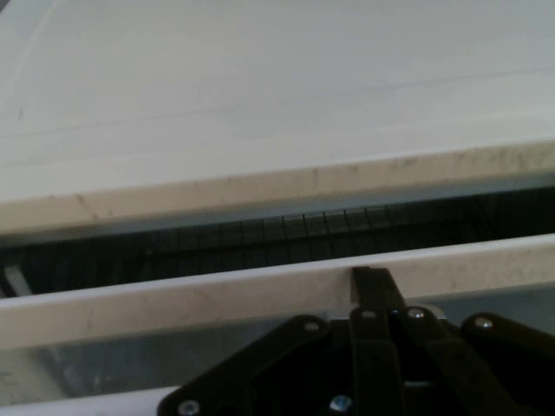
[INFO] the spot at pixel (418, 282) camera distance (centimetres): 20
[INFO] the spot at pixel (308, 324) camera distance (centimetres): 14
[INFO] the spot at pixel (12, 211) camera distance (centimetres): 22
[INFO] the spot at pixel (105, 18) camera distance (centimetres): 37
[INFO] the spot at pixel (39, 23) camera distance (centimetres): 37
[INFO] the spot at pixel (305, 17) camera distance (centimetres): 34
